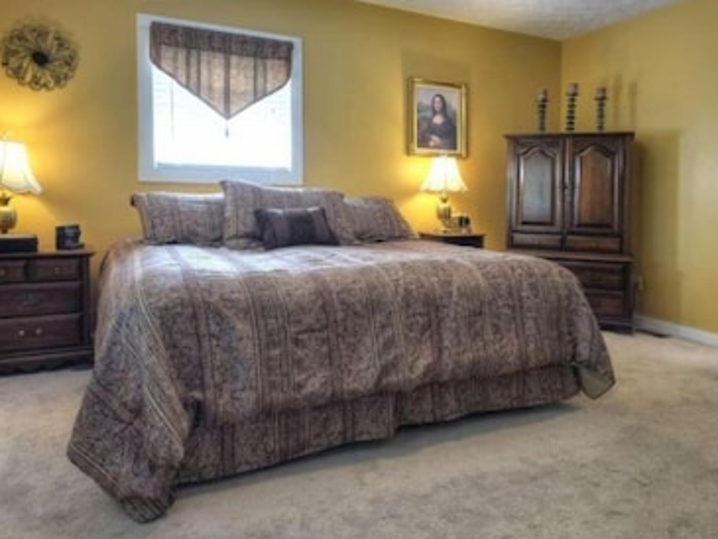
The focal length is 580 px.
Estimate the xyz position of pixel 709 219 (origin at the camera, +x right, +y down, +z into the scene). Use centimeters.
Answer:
(260, -37, 409)

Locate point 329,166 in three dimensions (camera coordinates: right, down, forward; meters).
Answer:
(-0.22, -0.82, 4.53)

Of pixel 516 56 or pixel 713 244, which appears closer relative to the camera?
pixel 713 244

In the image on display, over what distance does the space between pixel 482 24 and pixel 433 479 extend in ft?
13.7

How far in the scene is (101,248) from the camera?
3.93 m

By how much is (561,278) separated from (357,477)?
1310mm

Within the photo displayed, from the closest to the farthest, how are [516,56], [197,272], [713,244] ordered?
[197,272]
[713,244]
[516,56]

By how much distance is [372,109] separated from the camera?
15.2 feet

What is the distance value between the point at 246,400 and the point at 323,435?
390mm

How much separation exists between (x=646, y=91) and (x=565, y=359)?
2975 mm

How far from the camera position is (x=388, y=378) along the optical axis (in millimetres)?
2322

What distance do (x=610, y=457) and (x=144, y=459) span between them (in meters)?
1.69

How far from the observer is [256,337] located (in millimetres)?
2136

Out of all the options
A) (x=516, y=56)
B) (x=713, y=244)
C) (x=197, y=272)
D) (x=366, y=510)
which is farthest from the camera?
(x=516, y=56)

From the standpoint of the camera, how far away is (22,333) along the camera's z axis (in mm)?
3386

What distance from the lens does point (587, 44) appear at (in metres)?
5.08

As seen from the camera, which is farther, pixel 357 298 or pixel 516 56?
pixel 516 56

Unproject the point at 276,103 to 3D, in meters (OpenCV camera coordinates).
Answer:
(-0.61, -1.26, 4.32)

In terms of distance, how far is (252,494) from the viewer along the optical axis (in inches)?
82.3

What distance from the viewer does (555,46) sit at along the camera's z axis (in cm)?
535

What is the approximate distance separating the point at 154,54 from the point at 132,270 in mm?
2068

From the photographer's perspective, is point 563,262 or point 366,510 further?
point 563,262

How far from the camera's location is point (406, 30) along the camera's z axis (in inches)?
185
